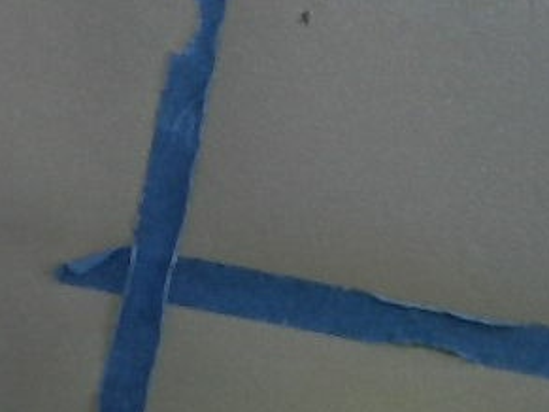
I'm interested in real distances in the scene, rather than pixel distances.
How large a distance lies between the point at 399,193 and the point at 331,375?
39 mm

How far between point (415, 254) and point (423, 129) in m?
0.025

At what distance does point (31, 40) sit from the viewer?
183 millimetres

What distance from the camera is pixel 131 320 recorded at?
18.0 cm

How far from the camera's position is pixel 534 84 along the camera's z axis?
176 millimetres

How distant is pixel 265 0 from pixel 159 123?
0.111 feet

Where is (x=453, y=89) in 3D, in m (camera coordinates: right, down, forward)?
(0.037, -0.024, 0.177)

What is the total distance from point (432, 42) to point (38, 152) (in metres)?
0.085

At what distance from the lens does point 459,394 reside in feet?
0.575

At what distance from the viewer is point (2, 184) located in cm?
18.2

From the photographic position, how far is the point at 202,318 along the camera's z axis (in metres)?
0.179

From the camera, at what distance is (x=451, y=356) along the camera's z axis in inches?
6.91

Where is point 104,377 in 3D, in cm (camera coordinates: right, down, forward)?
(-3.4, 3.4, 17.9)

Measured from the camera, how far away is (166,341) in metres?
0.179

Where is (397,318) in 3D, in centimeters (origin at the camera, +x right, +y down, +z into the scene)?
(2.5, 2.2, 17.6)

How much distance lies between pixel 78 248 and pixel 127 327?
19mm

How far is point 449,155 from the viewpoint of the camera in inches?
6.97

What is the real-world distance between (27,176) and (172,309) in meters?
0.041
